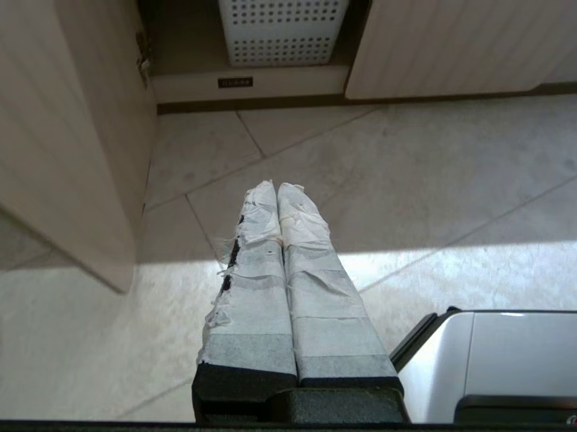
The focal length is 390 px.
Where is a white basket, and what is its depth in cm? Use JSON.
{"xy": [281, 32], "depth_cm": 73.9}
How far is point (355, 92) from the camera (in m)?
0.799
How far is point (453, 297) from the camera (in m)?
0.696
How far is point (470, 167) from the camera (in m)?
0.799
